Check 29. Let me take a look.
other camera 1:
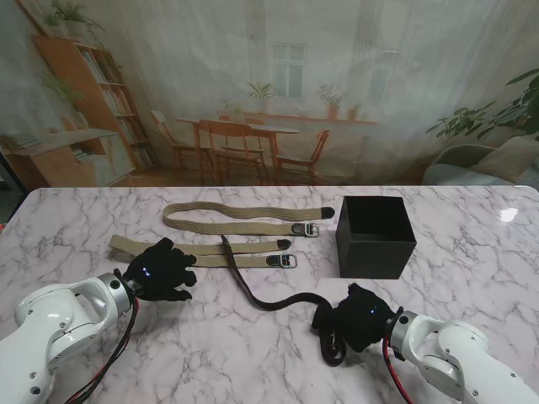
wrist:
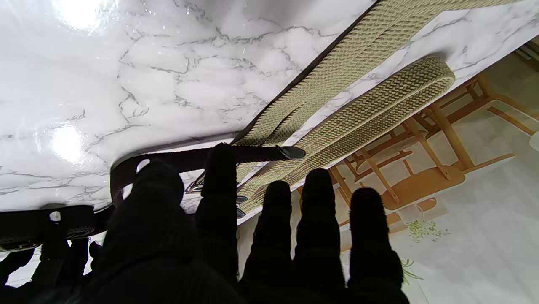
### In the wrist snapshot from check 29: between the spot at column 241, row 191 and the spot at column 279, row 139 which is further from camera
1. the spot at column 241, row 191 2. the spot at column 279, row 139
1

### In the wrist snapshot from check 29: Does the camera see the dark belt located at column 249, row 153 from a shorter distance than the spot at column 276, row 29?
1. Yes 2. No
2

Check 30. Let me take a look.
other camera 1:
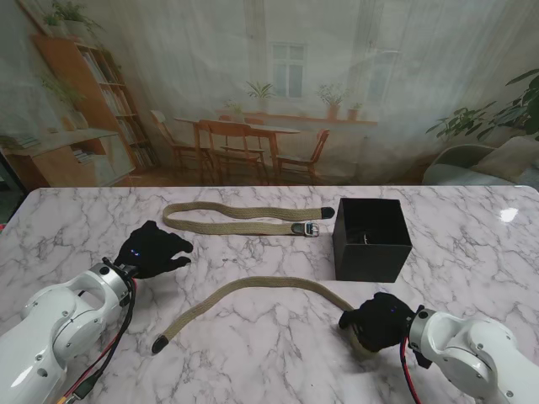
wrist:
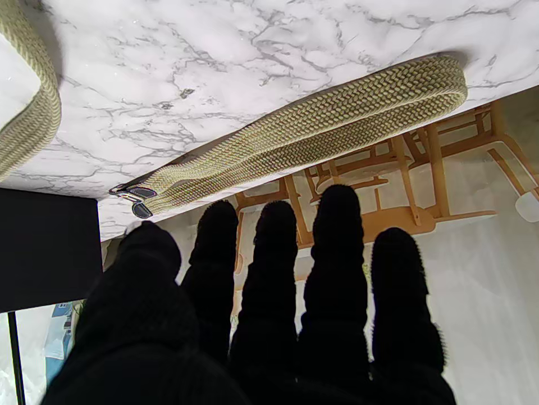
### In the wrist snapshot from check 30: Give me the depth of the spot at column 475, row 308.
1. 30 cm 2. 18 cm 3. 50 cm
3

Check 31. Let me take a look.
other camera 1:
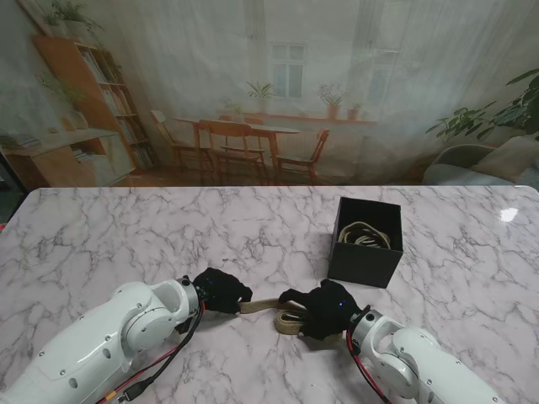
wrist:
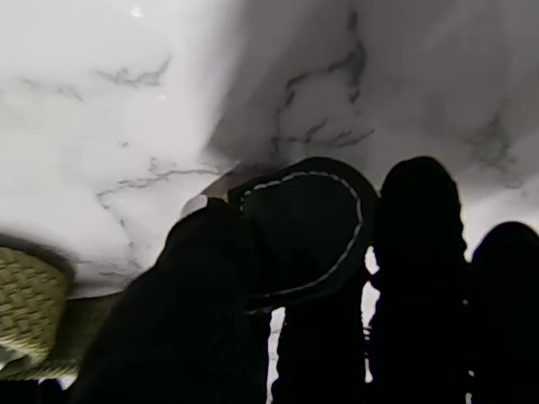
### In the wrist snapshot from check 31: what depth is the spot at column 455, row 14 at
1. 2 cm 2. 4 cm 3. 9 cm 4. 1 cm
3

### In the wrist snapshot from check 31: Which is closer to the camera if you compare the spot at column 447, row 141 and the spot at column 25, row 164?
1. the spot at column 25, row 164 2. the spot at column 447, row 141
2

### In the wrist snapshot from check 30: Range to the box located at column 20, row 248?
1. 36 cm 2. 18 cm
1

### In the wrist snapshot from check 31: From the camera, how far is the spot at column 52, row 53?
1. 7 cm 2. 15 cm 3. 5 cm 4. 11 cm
4

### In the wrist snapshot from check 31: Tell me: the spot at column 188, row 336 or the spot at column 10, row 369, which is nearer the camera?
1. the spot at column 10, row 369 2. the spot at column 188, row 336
2

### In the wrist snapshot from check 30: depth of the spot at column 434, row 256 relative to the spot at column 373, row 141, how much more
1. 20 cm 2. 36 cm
1

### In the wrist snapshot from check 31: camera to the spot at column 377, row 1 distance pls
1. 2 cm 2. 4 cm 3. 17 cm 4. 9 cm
4

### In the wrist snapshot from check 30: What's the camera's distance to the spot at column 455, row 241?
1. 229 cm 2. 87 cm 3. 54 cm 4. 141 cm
3

